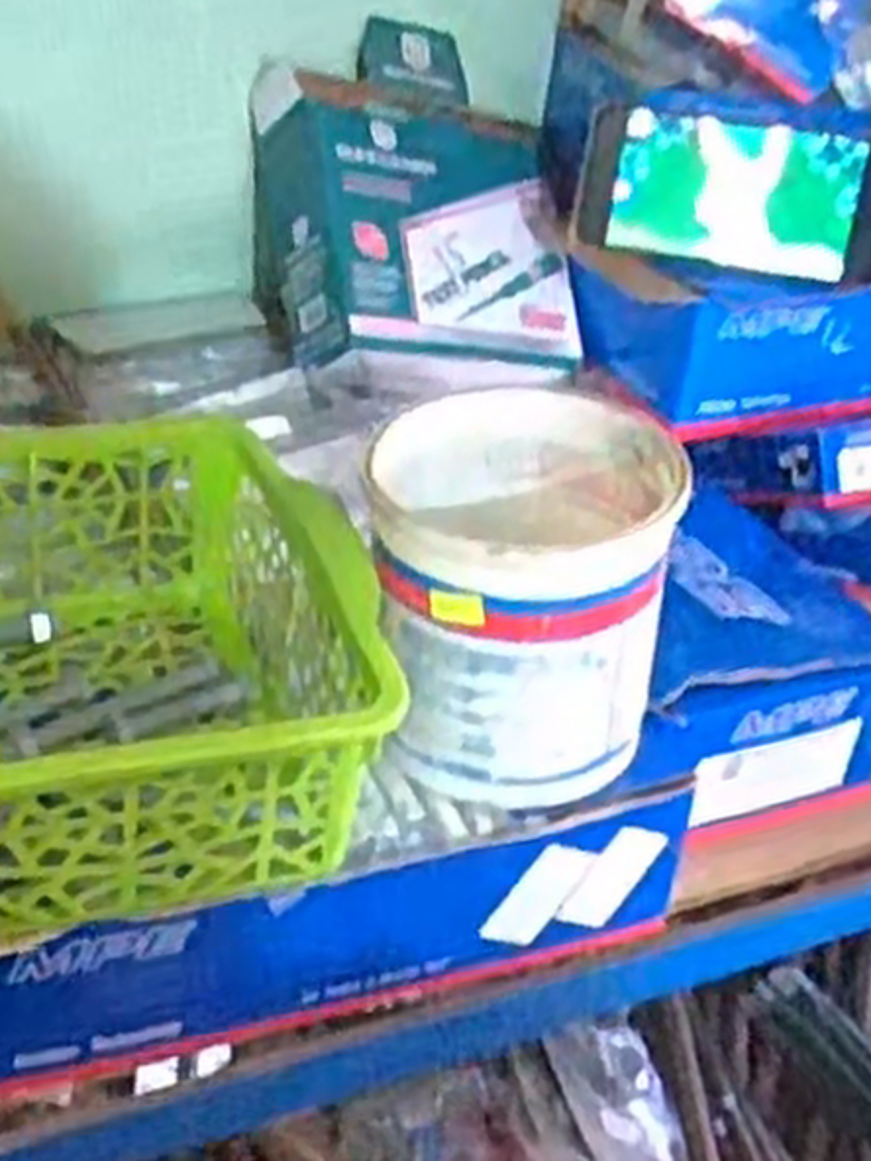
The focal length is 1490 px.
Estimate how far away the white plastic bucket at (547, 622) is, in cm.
59.5
